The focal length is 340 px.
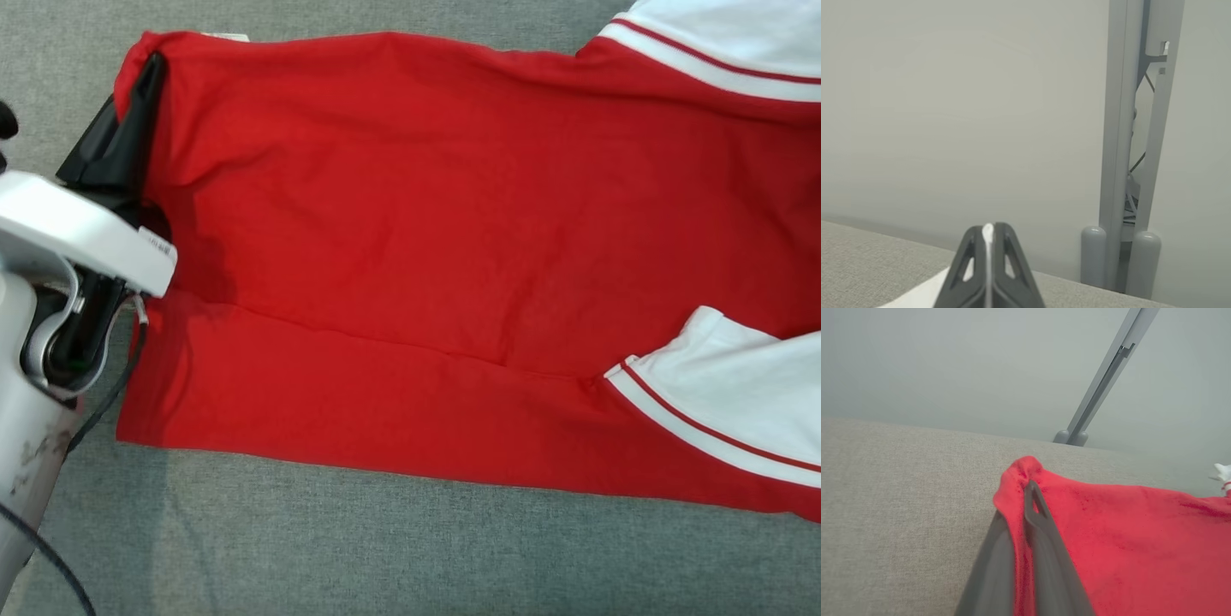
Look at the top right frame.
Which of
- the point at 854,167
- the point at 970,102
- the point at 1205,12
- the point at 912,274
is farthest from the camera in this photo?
the point at 854,167

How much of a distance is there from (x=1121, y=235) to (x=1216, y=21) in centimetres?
29.4

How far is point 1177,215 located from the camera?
0.486 metres

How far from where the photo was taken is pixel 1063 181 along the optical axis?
521 mm

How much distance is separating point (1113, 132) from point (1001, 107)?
15.8 cm

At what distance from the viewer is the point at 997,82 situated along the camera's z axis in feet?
1.635

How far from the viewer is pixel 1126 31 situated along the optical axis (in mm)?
427

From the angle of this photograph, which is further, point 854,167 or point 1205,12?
point 854,167

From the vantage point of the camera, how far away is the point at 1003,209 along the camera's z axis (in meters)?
0.577

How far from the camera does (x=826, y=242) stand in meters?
0.345

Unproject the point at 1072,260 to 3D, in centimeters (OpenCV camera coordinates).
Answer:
(7.7, 17.7, 56.7)

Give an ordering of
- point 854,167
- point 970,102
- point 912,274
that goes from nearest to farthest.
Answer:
point 912,274 → point 970,102 → point 854,167

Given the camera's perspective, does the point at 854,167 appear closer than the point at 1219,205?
No

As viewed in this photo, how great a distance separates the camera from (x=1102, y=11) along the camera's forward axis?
42.6cm

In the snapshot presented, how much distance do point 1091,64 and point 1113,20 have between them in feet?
0.173

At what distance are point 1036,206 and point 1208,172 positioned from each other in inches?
9.41

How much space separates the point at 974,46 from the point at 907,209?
1.132 ft

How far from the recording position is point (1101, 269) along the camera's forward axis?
1.766 ft

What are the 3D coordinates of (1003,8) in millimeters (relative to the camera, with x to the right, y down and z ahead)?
(-30, -181, 460)

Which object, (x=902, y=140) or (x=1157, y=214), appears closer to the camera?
(x=1157, y=214)

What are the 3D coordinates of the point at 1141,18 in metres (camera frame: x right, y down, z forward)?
(0.126, -0.148, 0.420)

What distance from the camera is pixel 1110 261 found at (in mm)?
535

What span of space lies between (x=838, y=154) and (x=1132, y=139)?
525 millimetres
